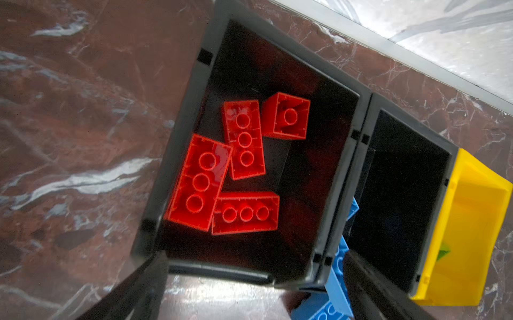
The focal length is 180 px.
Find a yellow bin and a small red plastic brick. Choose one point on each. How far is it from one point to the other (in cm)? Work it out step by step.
Yellow bin: at (455, 286), depth ≈ 22.3 cm
Small red plastic brick: at (205, 164), depth ≈ 14.1 cm
Gap in the image plane ≈ 32.2 cm
Depth gap = 22.3 − 14.1 = 8.2 cm
Total distance = √(gap in the image plane² + depth gap²) = √(32.2² + 8.2²) = 33.2 cm
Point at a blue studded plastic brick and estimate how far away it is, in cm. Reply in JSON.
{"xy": [316, 308], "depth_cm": 20.9}
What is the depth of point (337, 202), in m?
0.135
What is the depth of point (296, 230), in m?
0.152
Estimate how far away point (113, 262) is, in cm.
16.0
